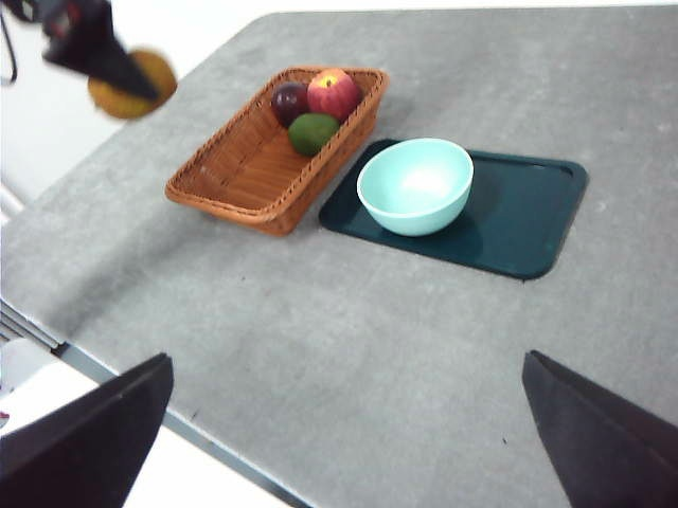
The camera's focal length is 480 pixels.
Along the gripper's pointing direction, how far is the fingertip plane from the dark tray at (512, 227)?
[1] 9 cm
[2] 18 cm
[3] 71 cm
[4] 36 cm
4
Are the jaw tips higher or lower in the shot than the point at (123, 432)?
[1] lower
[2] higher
2
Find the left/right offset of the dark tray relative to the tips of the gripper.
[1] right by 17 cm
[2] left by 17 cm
1
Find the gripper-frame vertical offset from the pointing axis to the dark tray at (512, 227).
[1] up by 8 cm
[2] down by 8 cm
2
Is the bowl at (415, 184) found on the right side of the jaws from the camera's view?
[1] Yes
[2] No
1
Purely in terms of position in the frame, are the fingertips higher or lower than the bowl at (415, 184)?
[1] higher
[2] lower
2
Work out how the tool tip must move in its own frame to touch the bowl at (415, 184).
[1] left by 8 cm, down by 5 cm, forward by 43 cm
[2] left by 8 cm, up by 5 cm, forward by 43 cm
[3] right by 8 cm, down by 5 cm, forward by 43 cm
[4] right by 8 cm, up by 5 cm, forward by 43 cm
3
